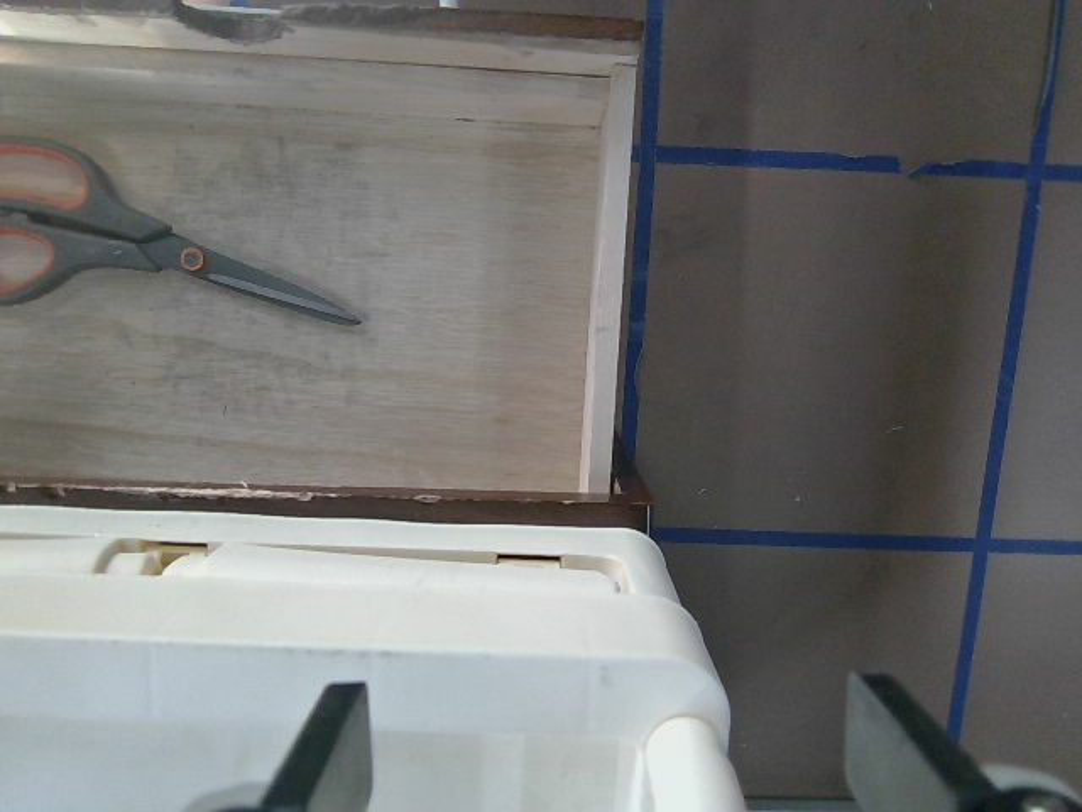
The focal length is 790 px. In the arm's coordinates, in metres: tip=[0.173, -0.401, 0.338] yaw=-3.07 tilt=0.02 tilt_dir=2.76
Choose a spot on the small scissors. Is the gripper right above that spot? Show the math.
Small scissors: pixel (65, 224)
Where the gripper would land: (587, 599)
Gap right in the picture ≈ -0.223 m
Gap up in the picture ≈ 0.125 m
Picture right, in the arm's axes = (cos(yaw), sin(yaw)) = (cos(-3.07), sin(-3.07)) = (-0.997, -0.072)
Picture up, in the arm's axes = (-sin(yaw), cos(yaw)) = (0.072, -0.997)
Move = gap right × picture right + gap up × picture up = -0.223 × (-0.997, -0.072) + 0.125 × (0.072, -0.997) = (0.231, -0.109) m
New position = tip + move = (0.173, -0.401) + (0.231, -0.109) = (0.404, -0.510) m
Distance to move = √(0.231² + (-0.109)²) = 0.255 m
Lined up (within 0.02 m)? 0.255 ≥ 0.02, so no
